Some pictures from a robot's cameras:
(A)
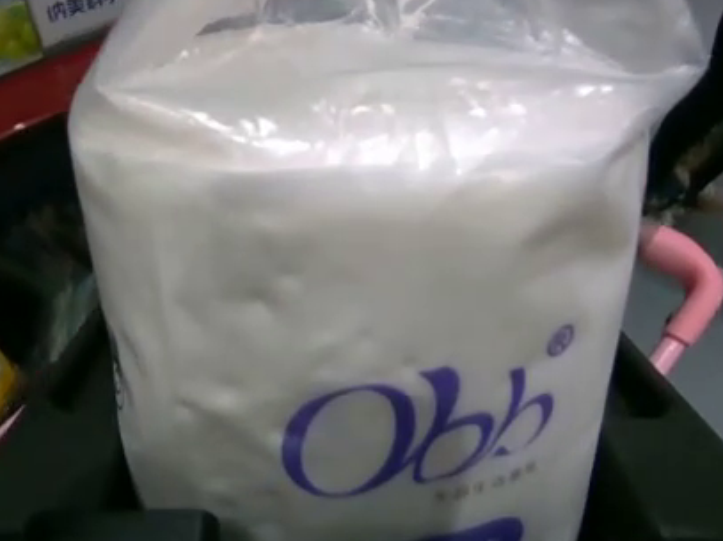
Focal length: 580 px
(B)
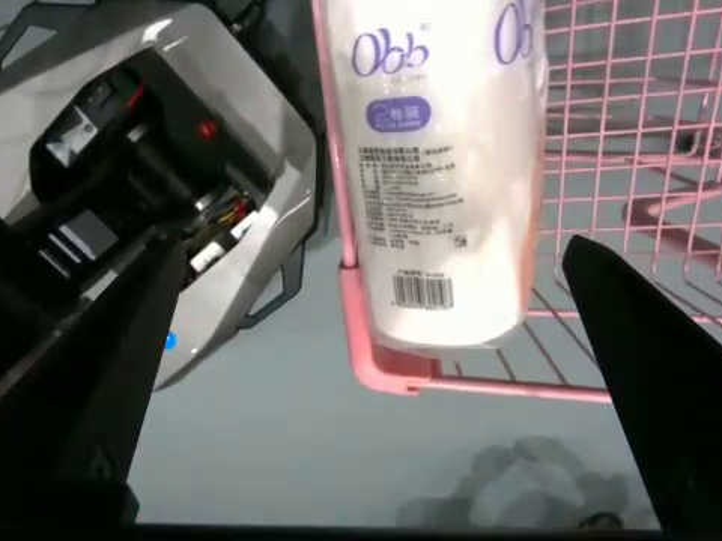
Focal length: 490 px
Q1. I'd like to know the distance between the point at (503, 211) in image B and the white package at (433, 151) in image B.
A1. It comes to 1.6 in.

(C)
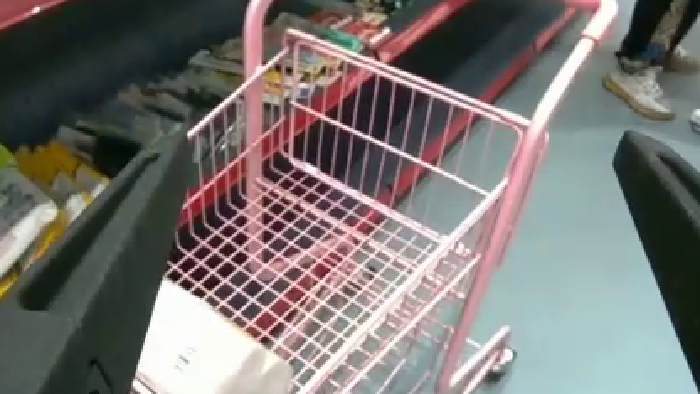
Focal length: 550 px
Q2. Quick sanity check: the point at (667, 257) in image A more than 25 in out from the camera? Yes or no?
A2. No.

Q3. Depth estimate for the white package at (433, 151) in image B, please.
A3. I'd estimate 7.4 in.

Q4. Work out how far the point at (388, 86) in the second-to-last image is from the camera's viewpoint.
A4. Around 7.1 in.

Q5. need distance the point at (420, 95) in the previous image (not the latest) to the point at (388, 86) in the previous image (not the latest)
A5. approx 0.5 in

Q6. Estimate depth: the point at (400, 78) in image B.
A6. About 7.0 in from the camera.

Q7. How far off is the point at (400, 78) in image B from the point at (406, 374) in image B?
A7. 6.4 in

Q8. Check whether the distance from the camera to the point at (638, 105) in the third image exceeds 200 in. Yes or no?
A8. No.

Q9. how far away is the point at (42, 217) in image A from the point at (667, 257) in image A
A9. Around 31.3 in, point to point.

